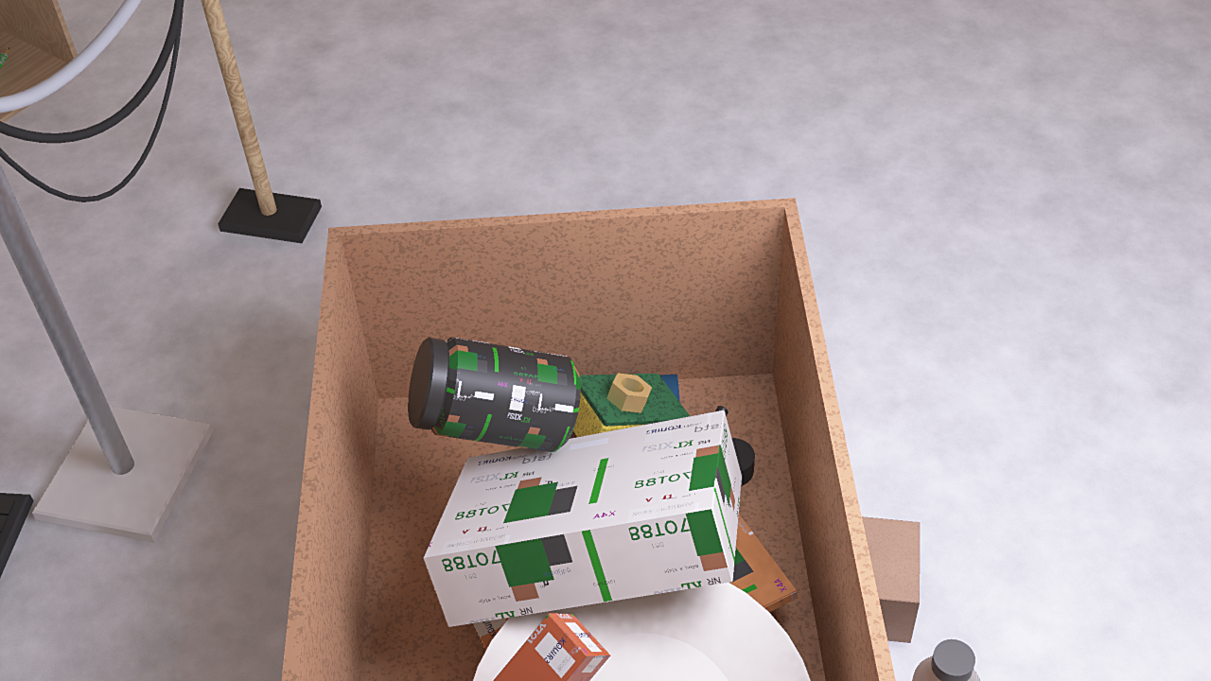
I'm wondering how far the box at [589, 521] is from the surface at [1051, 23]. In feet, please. 3.4 feet.
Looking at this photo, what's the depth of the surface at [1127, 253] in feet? 5.0 feet.
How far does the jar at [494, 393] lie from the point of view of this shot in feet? 3.7 feet.
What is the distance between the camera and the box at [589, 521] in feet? 3.5 feet.
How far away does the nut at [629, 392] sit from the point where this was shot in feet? 4.1 feet.
